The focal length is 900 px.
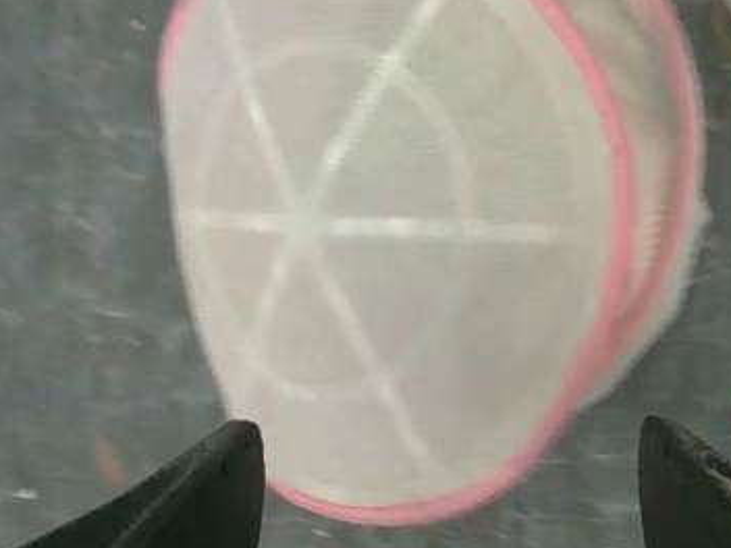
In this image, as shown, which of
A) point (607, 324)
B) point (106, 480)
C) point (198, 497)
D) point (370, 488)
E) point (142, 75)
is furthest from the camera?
point (106, 480)

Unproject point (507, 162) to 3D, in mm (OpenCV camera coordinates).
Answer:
(34, -26, 210)

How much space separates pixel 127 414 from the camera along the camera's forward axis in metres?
0.356

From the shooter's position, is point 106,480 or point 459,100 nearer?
point 459,100

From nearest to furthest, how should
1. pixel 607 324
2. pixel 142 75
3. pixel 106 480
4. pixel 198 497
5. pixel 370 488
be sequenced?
pixel 198 497 → pixel 607 324 → pixel 370 488 → pixel 142 75 → pixel 106 480

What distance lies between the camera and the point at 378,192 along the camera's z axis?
0.219m

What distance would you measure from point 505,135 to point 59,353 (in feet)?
0.776

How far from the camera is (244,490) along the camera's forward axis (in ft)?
0.439

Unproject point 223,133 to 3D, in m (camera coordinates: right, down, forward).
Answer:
(-0.037, -0.037, 0.248)

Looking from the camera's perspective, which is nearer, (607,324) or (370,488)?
(607,324)

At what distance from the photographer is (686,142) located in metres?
0.222

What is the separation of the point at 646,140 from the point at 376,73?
0.068 m

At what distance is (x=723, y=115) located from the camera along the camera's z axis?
0.738 feet

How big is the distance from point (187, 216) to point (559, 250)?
111 millimetres

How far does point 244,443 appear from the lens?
5.31 inches

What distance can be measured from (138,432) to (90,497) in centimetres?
4.2

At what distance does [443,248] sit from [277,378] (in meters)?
0.062

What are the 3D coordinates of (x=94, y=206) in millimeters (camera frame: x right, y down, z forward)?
(-103, -25, 358)

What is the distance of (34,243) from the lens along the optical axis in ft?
1.245

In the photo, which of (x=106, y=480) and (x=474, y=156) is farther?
(x=106, y=480)

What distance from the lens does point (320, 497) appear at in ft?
0.804

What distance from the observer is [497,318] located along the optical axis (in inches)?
8.33

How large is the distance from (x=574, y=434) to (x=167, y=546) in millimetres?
176
